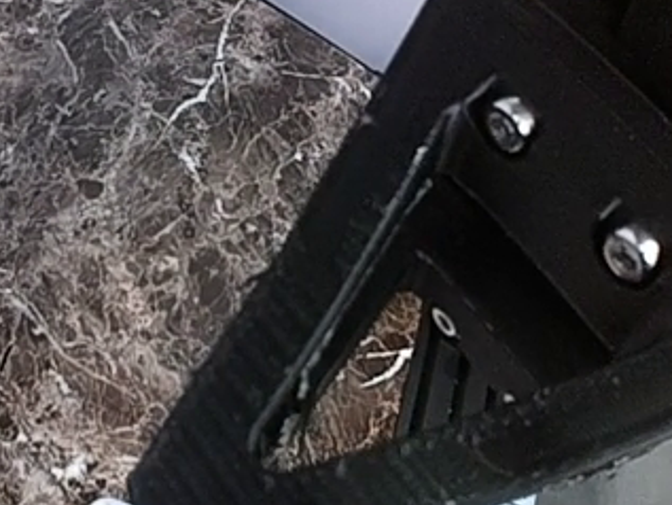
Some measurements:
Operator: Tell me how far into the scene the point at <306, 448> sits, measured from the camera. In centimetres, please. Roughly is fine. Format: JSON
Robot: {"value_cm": 41}
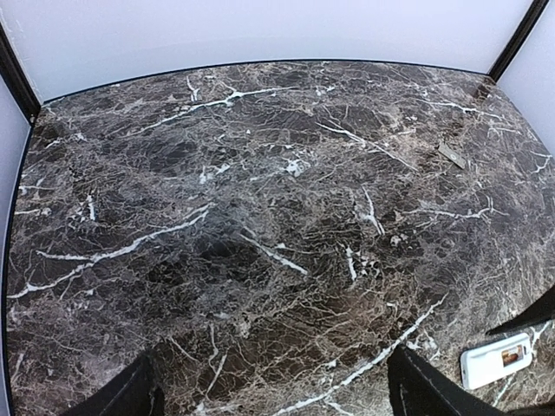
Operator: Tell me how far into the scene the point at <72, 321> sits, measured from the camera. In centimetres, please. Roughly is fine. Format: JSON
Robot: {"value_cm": 26}
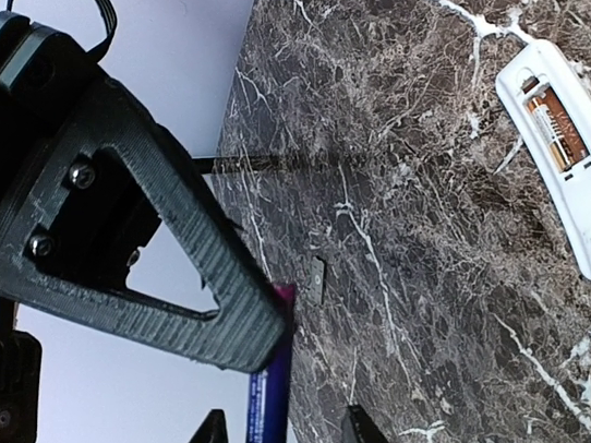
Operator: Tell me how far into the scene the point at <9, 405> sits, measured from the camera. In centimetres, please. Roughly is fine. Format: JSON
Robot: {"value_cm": 9}
